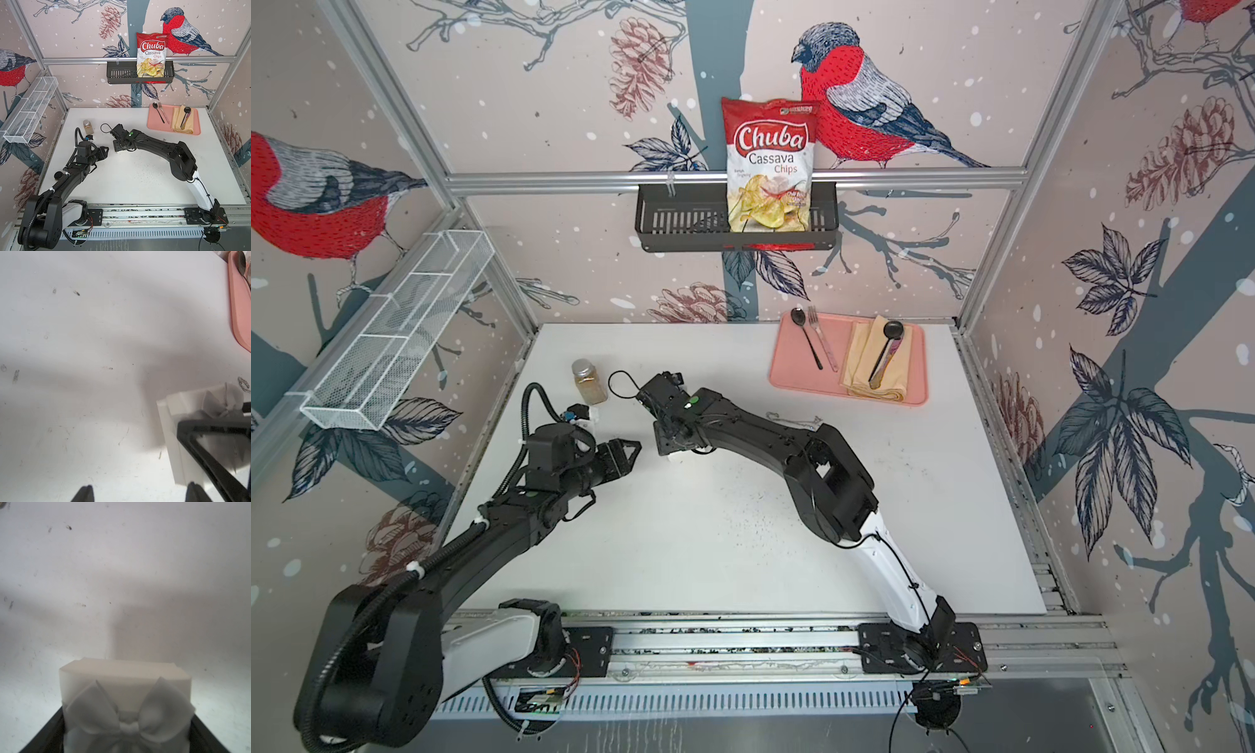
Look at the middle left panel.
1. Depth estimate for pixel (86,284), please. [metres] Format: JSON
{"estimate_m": 0.236}
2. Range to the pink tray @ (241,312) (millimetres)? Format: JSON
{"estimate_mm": 411}
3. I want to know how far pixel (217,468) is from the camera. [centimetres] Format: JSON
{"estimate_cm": 12.8}
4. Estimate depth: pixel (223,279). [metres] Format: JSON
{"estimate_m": 0.423}
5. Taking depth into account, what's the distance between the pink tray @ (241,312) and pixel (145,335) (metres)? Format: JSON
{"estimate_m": 0.286}
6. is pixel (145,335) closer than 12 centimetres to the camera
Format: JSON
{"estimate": false}
